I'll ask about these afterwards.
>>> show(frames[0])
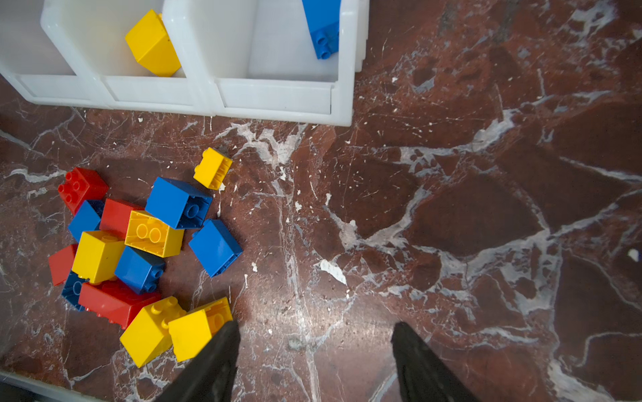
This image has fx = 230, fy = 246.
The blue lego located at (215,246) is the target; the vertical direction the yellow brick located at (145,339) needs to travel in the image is up.
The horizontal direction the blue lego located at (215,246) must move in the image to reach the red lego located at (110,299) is left.
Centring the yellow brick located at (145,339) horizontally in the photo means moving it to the right.
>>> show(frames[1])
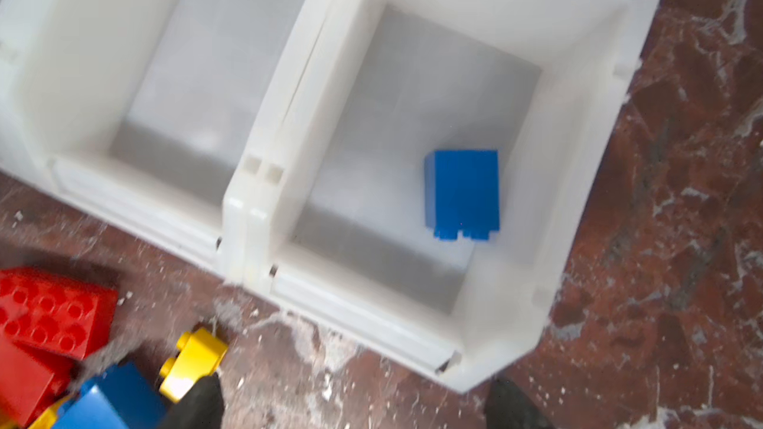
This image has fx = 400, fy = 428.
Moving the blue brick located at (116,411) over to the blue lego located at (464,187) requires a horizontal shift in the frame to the right.
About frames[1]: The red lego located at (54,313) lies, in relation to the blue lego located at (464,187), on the left side of it in the image.
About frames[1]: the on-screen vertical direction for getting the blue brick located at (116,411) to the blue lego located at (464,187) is up
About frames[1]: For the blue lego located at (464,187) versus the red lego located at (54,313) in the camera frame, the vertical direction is up.
